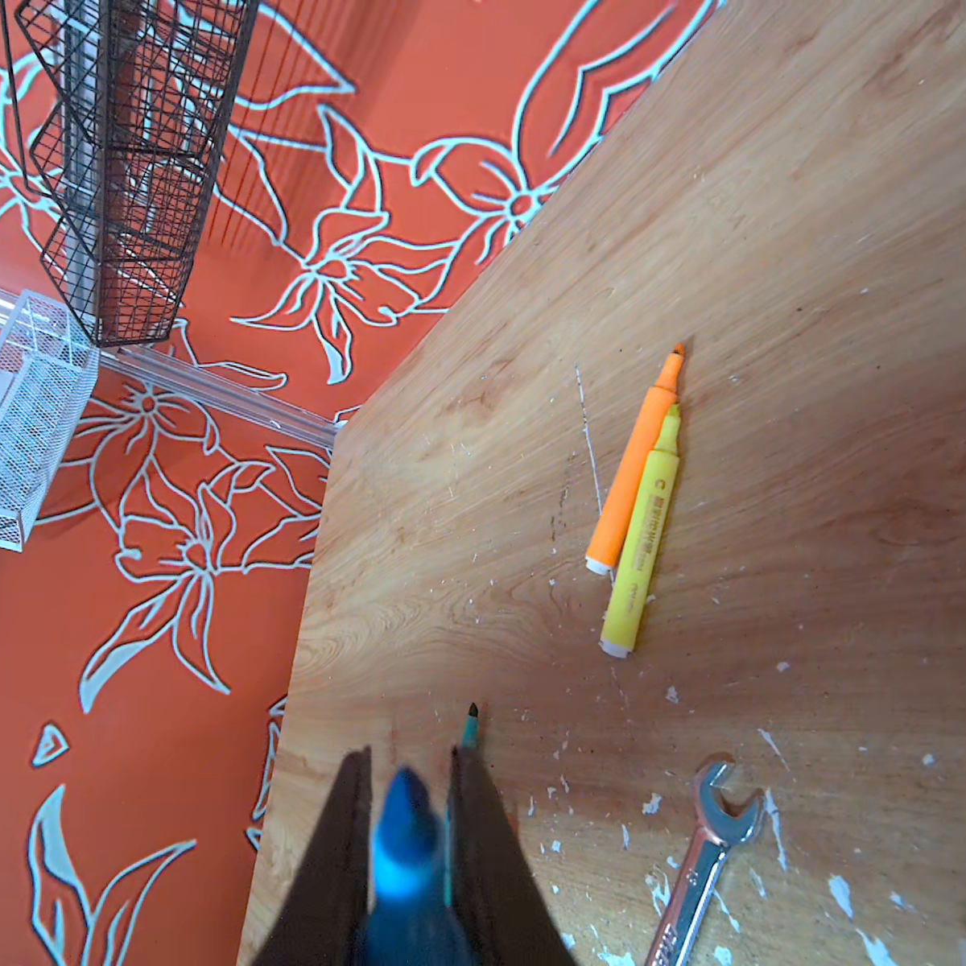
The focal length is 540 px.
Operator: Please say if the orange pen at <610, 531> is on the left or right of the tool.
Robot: Right
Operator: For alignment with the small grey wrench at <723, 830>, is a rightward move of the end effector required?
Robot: Yes
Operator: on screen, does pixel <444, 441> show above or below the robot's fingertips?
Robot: Above
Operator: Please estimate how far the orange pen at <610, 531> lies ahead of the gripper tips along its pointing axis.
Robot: Roughly 18.2 centimeters
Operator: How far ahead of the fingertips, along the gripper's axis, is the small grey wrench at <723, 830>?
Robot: Roughly 6.3 centimeters
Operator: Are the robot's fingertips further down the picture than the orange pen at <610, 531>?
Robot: Yes
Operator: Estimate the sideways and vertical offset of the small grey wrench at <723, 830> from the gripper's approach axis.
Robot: Right by 12.0 centimeters and down by 12.0 centimeters
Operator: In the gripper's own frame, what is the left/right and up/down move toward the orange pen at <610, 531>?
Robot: Right by 10.9 centimeters and down by 7.2 centimeters
